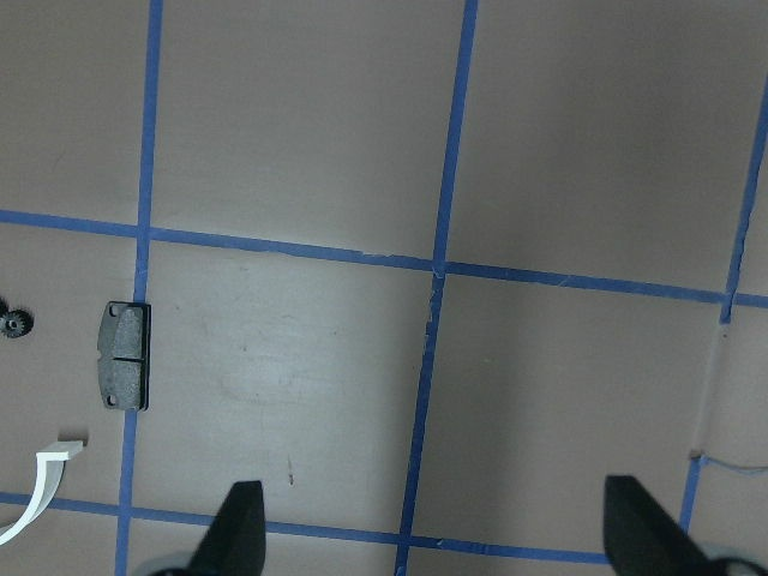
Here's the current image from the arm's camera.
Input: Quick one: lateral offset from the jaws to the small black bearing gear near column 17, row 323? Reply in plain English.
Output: Laterally, the small black bearing gear near column 17, row 323 lies away from the gripper tips by 31.1 cm to the left.
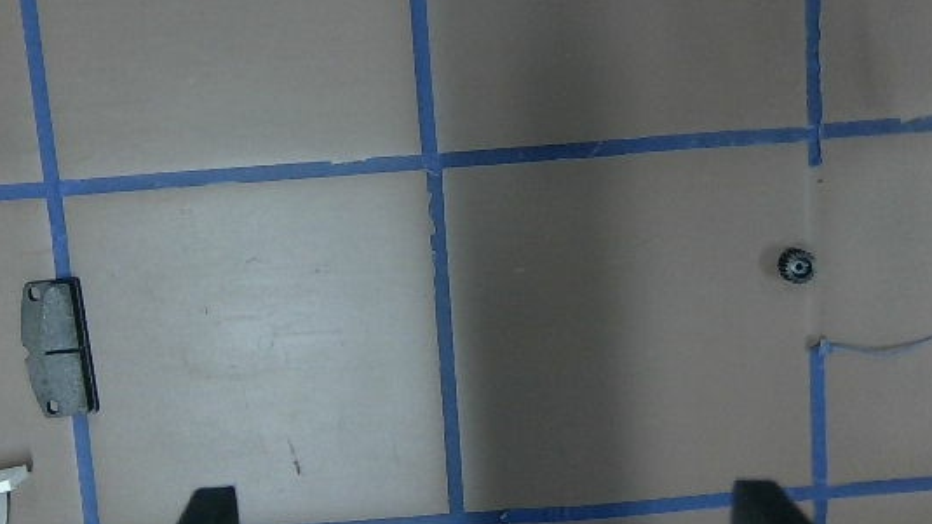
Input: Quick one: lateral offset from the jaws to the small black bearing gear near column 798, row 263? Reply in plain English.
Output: Laterally, the small black bearing gear near column 798, row 263 lies away from the gripper tips by 22.6 cm to the right.
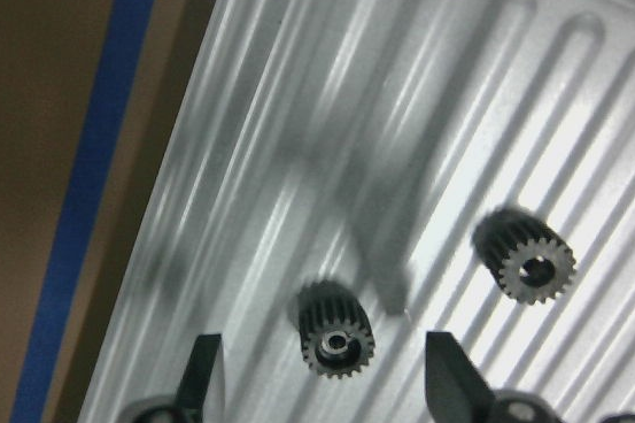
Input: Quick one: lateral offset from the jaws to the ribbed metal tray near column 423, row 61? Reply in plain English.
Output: Laterally, the ribbed metal tray near column 423, row 61 lies away from the gripper tips by 2.5 cm to the right.
